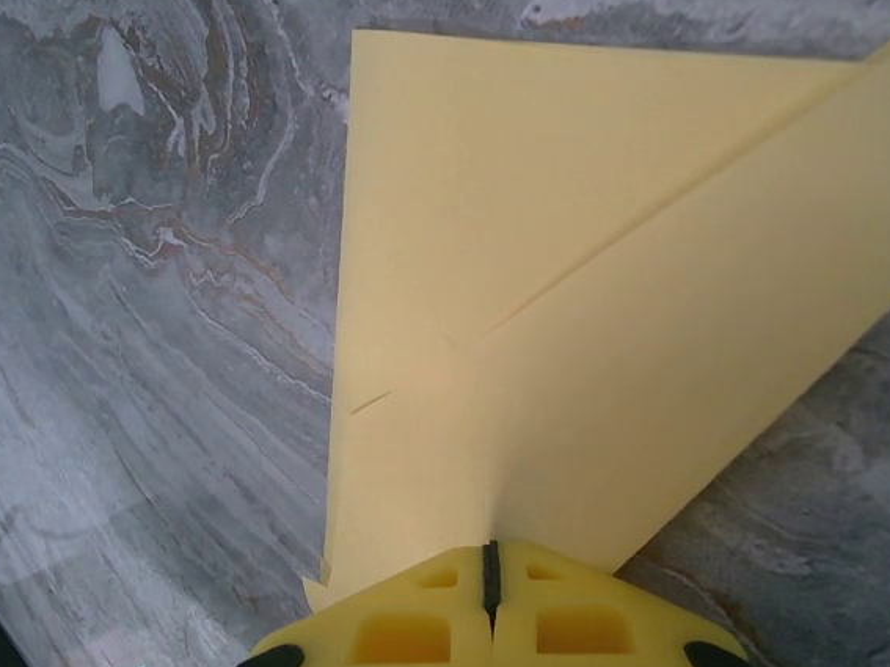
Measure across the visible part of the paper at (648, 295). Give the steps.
True size ≈ 5.5 cm
Endpoints: (628, 51), (668, 520)
Size in pixels = √((668 − 628)² + (520 − 51)²) = 471 px
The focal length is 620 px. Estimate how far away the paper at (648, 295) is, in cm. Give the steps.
Depth = focal length × true size / size in pixels = 620 × 5.5 / 471 = 7.2 cm
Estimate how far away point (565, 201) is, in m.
0.075
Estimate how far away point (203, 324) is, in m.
0.136
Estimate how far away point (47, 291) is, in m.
0.193
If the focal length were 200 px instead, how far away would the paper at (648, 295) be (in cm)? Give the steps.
Depth = focal length × true size / size in pixels = 200 × 5.5 / 471 = 2.3 cm
